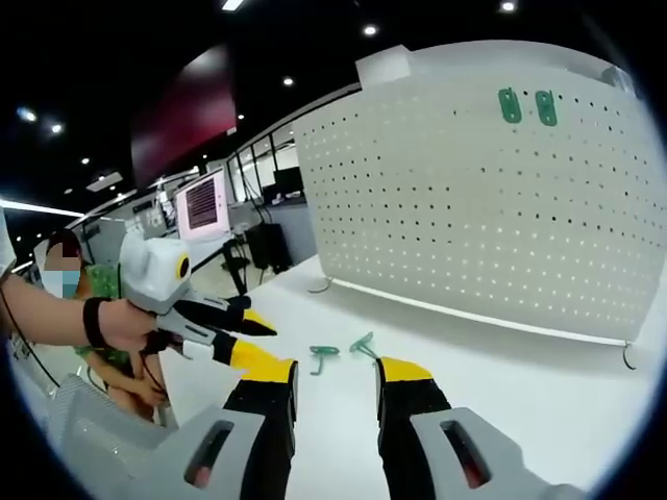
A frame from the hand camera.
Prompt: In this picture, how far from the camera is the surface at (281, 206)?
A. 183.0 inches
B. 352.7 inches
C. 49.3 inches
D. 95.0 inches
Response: D. 95.0 inches

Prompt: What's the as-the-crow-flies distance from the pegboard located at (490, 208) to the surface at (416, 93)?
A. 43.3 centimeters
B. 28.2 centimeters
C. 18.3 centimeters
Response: C. 18.3 centimeters

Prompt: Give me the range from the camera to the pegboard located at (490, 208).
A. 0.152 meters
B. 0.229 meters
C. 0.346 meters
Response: B. 0.229 meters

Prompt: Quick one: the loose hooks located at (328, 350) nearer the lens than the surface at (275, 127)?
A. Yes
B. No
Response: A. Yes

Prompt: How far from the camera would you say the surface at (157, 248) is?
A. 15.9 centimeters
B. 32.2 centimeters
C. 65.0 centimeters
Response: A. 15.9 centimeters

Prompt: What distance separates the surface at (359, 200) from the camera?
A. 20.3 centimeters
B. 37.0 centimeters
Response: B. 37.0 centimeters

